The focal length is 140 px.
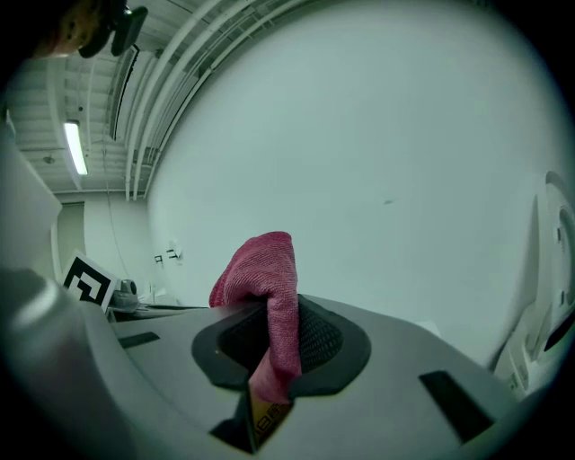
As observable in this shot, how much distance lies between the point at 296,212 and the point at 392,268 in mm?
376

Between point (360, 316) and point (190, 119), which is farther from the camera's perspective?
point (190, 119)

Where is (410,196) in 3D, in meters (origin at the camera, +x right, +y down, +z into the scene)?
(0.359, -0.089, 0.312)

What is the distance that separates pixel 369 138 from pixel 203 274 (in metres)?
1.260

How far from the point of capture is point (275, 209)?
551mm

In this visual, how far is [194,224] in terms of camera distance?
0.930m

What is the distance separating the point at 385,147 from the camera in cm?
33.1

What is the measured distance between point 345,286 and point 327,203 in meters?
0.292

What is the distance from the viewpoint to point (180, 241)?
44.14 inches

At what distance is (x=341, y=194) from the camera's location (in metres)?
0.417

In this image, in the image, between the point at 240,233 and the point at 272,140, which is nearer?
the point at 272,140

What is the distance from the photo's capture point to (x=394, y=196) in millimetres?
335

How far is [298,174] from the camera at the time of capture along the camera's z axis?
0.489 meters

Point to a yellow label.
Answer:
[261, 418]

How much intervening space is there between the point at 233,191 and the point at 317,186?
450mm

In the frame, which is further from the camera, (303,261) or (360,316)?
(303,261)

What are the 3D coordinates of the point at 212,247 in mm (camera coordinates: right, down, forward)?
(-486, 134, 816)

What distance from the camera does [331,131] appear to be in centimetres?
41.1
